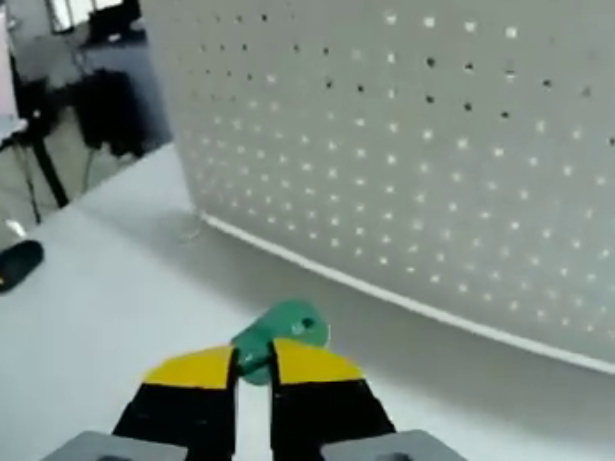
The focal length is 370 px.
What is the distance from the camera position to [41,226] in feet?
1.597

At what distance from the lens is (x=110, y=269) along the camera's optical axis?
0.415 m

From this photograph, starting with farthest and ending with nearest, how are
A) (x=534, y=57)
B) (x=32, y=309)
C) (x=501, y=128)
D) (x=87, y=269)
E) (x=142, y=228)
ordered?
(x=142, y=228) → (x=87, y=269) → (x=32, y=309) → (x=501, y=128) → (x=534, y=57)

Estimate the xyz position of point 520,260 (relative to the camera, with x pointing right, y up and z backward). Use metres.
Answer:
(0.165, -0.029, -0.257)

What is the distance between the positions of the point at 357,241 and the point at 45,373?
0.340 metres

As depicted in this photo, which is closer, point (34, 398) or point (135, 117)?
point (34, 398)

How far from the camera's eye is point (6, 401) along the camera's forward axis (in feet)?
0.848

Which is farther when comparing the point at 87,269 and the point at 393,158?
the point at 87,269

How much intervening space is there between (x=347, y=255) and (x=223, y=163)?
0.161 metres

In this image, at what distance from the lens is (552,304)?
0.260 m

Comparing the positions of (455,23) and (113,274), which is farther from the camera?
(113,274)

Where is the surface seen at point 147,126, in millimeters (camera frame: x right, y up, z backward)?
(-1152, 738, -2457)

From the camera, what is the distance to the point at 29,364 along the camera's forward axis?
0.299 m

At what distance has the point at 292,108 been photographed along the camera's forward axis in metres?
0.292

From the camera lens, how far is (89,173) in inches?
90.98

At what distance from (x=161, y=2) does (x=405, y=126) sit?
0.259m

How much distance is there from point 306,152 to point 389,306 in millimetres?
169

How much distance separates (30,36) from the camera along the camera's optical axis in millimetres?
3561

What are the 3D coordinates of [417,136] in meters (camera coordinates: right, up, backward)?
(0.078, 0.062, -0.248)

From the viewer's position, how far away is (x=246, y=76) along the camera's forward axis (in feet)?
0.975

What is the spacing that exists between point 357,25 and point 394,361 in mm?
268

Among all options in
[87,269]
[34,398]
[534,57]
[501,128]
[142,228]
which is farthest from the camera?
[142,228]

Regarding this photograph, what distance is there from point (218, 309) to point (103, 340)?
0.126m
